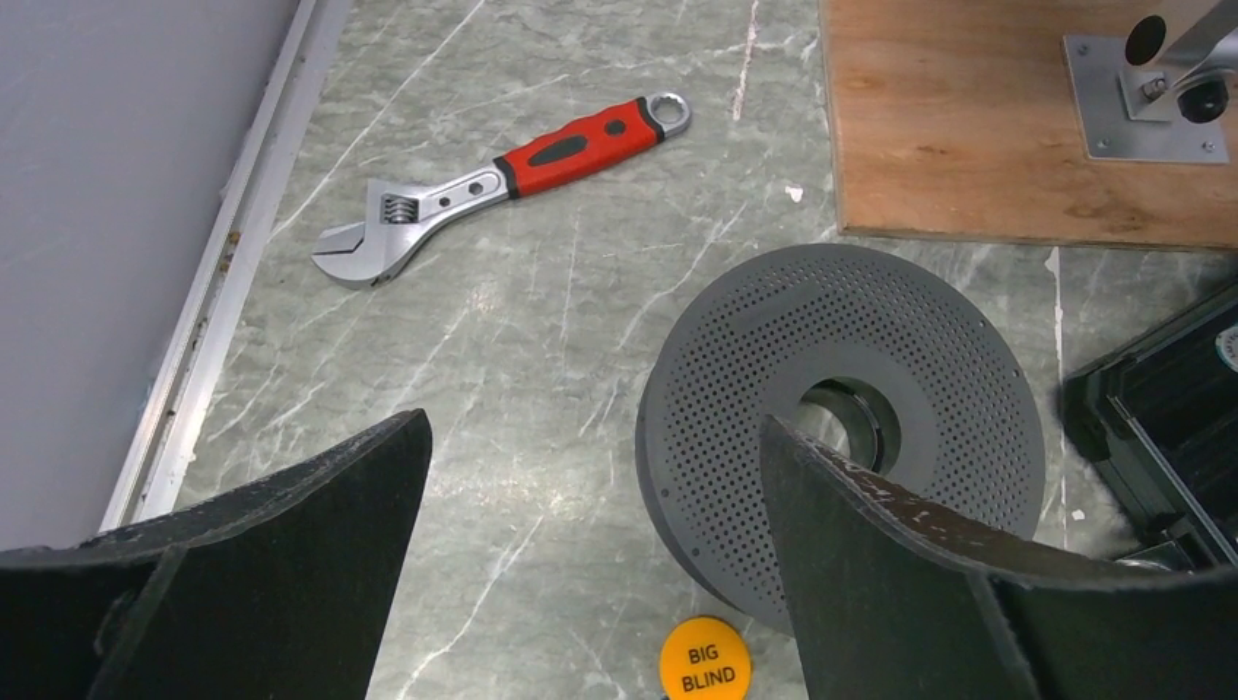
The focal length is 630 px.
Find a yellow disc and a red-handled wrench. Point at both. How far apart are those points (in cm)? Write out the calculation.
Yellow disc: at (707, 662), depth: about 33.2 cm
Red-handled wrench: at (362, 251), depth: about 37.8 cm
Gap across the image: about 30.2 cm
Depth gap = 37.8 - 33.2 = 4.6 cm
Total distance = sqrt(gap across the image^2 + depth gap^2) = sqrt(30.2^2 + 4.6^2) = 30.5 cm
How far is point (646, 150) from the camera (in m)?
0.42
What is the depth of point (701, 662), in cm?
33.1
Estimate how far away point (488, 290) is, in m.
0.39
